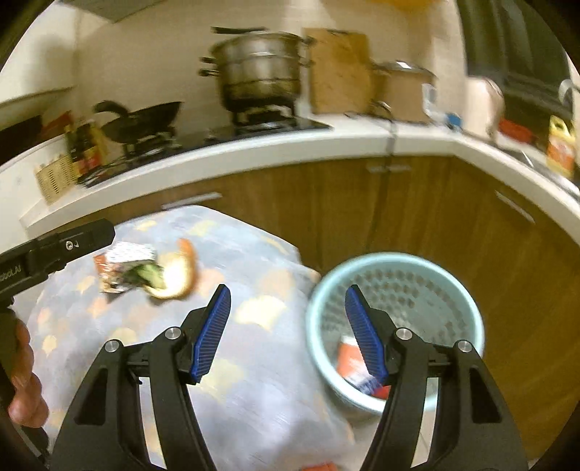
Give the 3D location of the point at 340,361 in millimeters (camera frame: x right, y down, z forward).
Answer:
(99, 245, 380)

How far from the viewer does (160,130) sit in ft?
1.945

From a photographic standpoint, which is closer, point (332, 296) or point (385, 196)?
point (332, 296)

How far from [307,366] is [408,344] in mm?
166

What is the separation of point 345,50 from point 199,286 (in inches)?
43.24

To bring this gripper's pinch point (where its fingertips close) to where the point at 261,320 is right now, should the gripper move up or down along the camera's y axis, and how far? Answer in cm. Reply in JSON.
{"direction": "down", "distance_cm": 5.8}

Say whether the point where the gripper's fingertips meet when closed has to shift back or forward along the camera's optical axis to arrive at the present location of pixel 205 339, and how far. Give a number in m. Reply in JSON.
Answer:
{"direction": "back", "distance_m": 0.051}

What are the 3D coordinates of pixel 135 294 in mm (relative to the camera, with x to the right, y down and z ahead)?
(-231, 87, 267)

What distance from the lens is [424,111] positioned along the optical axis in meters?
0.614

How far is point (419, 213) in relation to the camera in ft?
2.120

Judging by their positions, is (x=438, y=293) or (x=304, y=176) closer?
(x=438, y=293)

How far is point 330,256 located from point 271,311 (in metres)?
0.447

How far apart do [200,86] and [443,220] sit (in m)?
1.115

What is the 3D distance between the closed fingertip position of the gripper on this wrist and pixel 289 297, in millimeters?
134

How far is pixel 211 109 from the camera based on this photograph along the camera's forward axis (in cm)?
84.0

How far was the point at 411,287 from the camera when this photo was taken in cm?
37.1

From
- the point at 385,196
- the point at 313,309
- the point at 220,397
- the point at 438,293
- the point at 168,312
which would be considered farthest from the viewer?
the point at 385,196

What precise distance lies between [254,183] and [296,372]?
0.401 m

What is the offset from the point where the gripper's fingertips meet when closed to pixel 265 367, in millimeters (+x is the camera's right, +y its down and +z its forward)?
(-25, 92, 60)

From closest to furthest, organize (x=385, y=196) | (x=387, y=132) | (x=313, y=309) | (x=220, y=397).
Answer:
(x=220, y=397)
(x=313, y=309)
(x=387, y=132)
(x=385, y=196)

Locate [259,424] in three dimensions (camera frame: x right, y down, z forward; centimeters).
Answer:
(-2.6, 16.6, 14.2)

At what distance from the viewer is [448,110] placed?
0.818 m

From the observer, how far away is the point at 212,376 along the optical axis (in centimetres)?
17.9

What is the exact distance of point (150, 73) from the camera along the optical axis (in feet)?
2.153

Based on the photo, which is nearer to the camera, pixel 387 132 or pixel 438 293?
pixel 438 293

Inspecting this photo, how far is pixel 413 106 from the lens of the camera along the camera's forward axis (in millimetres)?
616

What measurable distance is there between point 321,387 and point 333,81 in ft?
3.539
